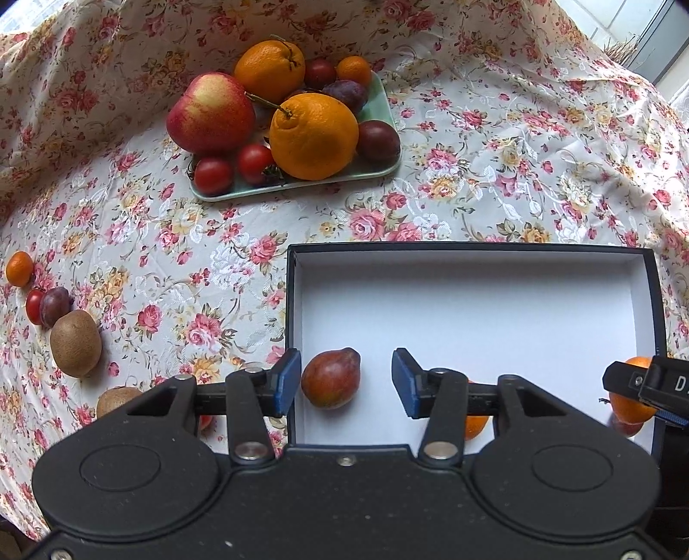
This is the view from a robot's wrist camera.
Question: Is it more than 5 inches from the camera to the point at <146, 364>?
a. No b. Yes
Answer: b

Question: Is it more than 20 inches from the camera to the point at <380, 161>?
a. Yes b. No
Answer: b

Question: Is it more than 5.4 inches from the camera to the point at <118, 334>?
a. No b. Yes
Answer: b

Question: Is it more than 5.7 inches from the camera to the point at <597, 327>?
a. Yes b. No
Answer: a

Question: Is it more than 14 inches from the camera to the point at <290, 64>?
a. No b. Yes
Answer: a

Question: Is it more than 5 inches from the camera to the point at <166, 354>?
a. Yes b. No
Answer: a

